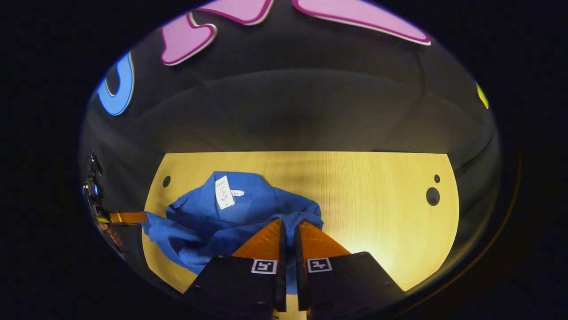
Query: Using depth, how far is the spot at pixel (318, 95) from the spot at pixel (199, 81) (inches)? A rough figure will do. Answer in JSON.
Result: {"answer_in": 8}
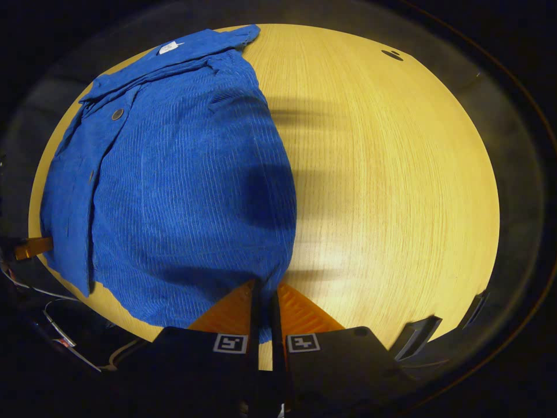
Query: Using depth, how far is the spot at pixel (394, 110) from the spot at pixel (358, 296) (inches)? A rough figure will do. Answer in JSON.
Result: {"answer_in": 9}
